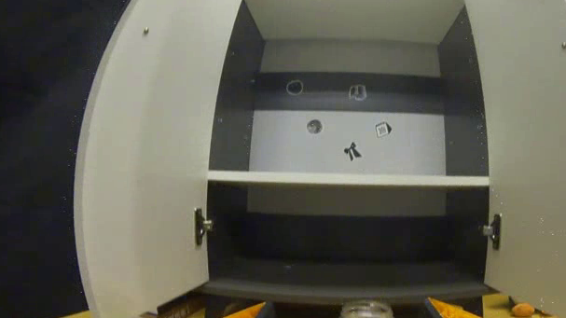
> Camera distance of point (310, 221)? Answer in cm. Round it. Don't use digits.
Sixty-five centimetres.
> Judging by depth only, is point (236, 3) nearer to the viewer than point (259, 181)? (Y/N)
N.
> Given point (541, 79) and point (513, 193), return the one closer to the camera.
Point (541, 79).
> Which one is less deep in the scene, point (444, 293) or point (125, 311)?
Point (125, 311).
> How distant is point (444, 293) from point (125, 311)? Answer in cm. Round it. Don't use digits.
Forty-two centimetres.
